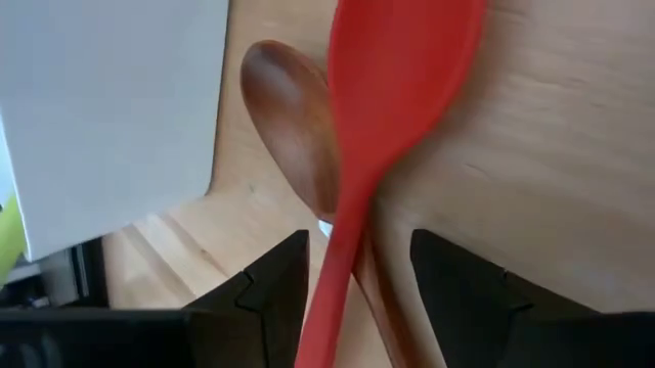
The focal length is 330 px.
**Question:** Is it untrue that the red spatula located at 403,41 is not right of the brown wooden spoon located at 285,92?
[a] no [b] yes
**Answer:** [b]

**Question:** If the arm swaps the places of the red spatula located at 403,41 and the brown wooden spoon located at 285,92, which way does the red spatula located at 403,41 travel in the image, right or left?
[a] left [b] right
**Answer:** [a]

